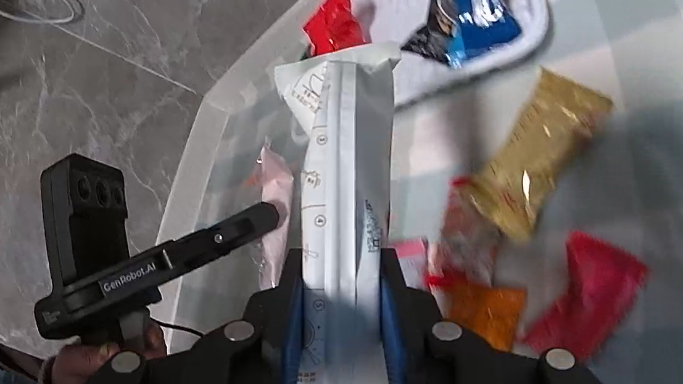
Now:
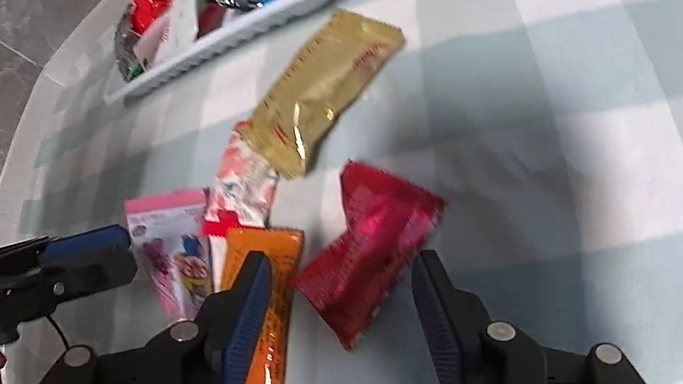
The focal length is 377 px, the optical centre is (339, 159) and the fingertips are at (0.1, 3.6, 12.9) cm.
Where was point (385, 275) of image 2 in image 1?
[601, 335]
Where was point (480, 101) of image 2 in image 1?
[680, 173]
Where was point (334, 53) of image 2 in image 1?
[553, 122]
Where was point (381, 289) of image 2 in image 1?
[597, 347]
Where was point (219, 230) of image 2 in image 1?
[444, 284]
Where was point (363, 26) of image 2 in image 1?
[574, 93]
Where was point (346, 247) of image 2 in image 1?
[569, 308]
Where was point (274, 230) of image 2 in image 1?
[500, 289]
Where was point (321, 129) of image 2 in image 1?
[544, 196]
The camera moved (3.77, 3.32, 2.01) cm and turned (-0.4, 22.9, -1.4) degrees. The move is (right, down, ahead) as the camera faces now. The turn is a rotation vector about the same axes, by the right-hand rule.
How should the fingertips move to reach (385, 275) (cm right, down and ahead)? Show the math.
Same point in image 1: (601, 335)
Lens distortion: too large to triangulate
Depth by eye ≈ 13.4 cm
Right of the camera ≈ 1.7 cm
Down from the camera ≈ 4.3 cm
From the fingertips = (right, down, depth) - fingertips = (1.7, 4.3, 13.4) - (0.1, 3.6, 12.9) = (1.6, 0.7, 0.5) cm
Between the fingers? yes
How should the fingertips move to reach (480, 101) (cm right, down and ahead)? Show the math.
Same point in image 1: (680, 173)
Lens distortion: too large to triangulate
Depth by eye ≈ 15.3 cm
Right of the camera ≈ 6.1 cm
Down from the camera ≈ -2.5 cm
From the fingertips = (right, down, depth) - fingertips = (6.1, -2.5, 15.3) - (0.1, 3.6, 12.9) = (6.0, -6.1, 2.4) cm
Between the fingers? no
